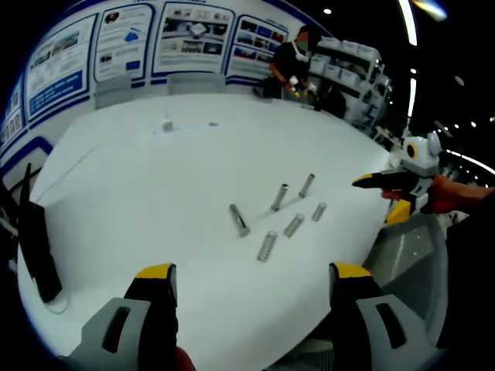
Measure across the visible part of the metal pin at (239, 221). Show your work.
Actual size ≈ 5.7 cm
Edges: (231, 205), (246, 235)
Size in the image = √((246 - 231)² + (235 - 205)²) = 34 px
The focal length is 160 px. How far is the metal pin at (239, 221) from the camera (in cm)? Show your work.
Depth = focal length · actual size / size in the image = 160 · 5.7 / 34 = 26.8 cm
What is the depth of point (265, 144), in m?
0.502
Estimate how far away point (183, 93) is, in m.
0.893
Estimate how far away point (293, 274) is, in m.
0.214
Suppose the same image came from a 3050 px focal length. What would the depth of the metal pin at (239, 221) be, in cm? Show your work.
Depth = focal length · actual size / size in the image = 3050 · 5.7 / 34 = 511.3 cm
